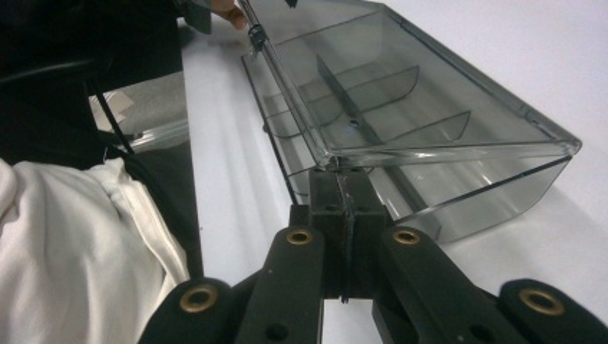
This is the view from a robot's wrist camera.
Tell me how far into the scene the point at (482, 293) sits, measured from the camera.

5.5 centimetres

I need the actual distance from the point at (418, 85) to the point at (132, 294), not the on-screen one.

25.4 centimetres

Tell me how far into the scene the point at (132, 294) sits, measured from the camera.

21.0 centimetres

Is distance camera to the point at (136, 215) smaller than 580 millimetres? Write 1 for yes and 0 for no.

1

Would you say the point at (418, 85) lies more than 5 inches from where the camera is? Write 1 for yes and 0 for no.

1

